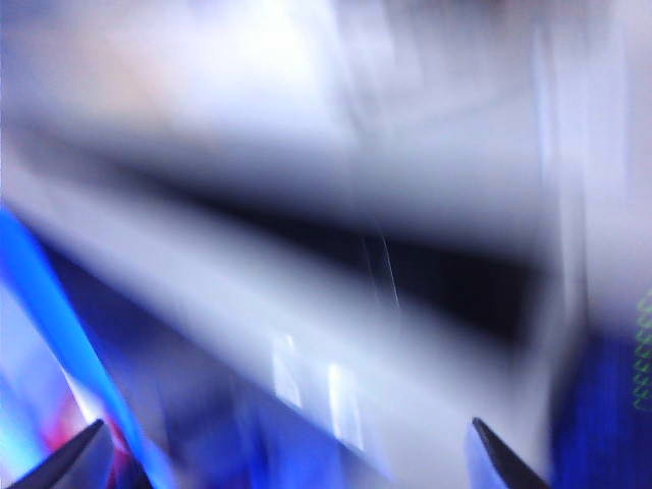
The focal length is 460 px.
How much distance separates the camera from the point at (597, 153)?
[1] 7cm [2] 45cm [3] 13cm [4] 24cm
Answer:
[4] 24cm
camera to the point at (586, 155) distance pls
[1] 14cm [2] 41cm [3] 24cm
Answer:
[3] 24cm
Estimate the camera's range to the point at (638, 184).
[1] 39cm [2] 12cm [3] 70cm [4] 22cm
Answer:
[4] 22cm
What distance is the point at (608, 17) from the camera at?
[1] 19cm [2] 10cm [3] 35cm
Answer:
[3] 35cm
